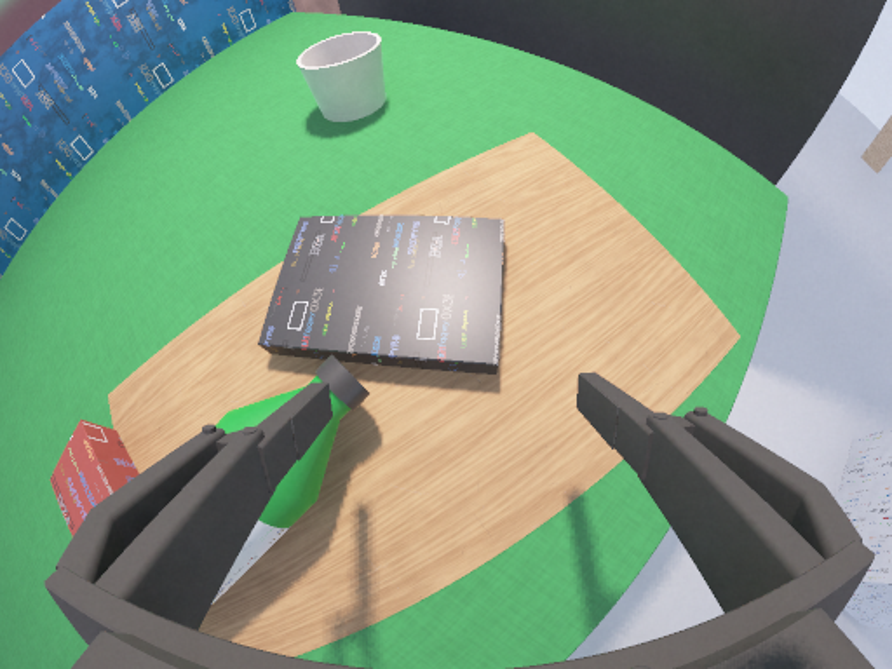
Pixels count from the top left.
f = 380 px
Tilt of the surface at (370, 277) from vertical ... 90 degrees
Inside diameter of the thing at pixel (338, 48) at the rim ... 80 mm
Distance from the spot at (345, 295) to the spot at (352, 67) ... 229 mm
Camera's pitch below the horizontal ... 67 degrees
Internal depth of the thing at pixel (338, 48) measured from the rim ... 71 mm
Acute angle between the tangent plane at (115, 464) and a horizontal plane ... 90 degrees
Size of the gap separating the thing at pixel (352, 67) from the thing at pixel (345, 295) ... 150 mm
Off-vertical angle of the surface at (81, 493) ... 90 degrees
